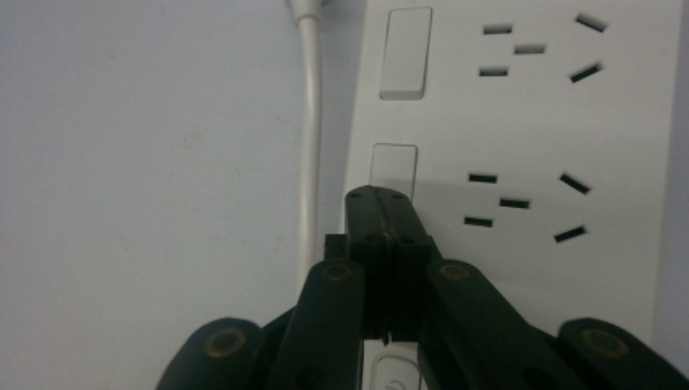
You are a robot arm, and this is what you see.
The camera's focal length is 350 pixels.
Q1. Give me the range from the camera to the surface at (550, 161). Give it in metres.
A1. Its depth is about 0.097 m.

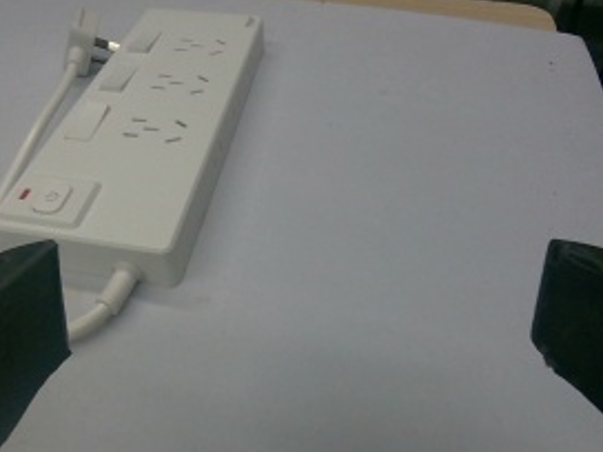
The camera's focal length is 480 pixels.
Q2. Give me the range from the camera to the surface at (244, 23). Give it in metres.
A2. Its depth is about 0.327 m.

